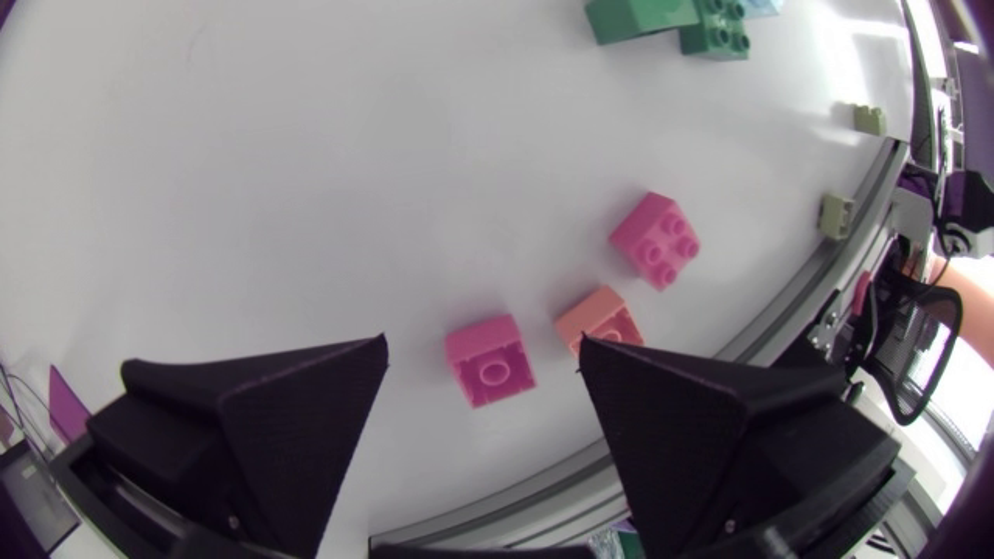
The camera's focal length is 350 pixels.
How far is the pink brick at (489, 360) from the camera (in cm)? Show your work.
Physical size ≈ 3.1 cm
Endpoints: (454, 373), (523, 349)
Apparent size = √((523 - 454)² + (373 - 349)²) = 73 px
Depth = focal length × physical size / apparent size = 350 × 3.1 / 73 = 14.9 cm
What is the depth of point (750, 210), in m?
0.165
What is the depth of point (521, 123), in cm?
12.9
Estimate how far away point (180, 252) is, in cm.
12.1
